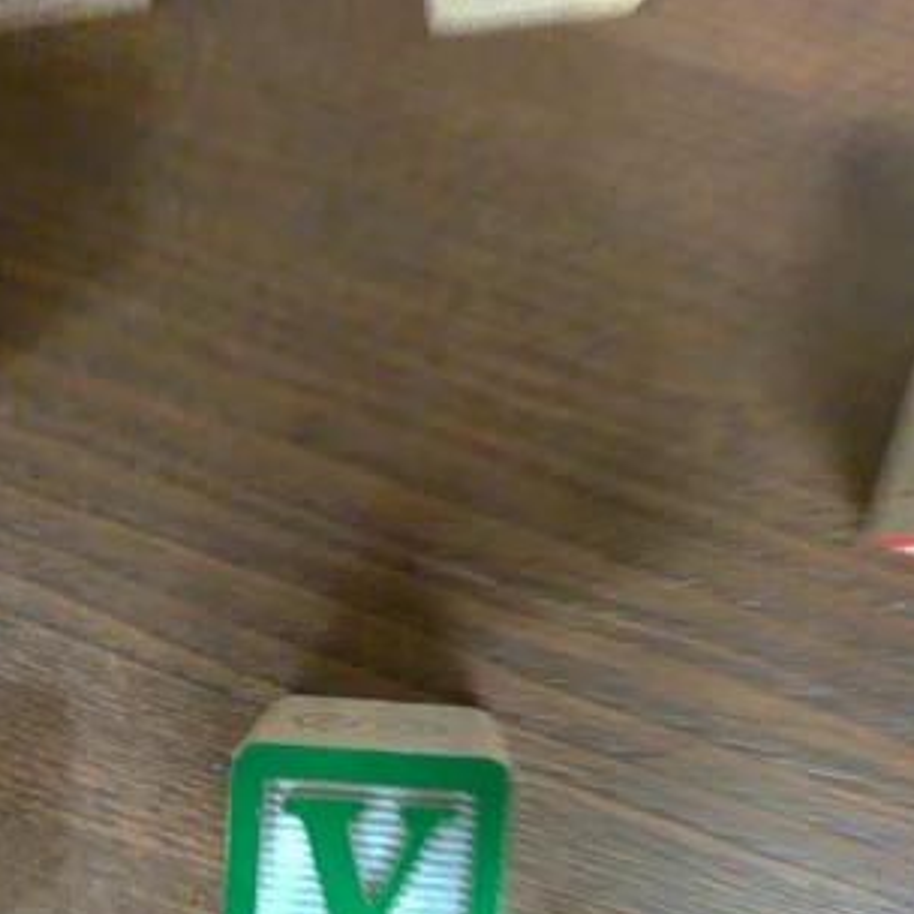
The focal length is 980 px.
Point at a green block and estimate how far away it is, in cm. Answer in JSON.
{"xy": [368, 855], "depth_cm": 10.4}
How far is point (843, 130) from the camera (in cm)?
13.6
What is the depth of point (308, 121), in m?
0.14
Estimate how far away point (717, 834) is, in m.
0.14
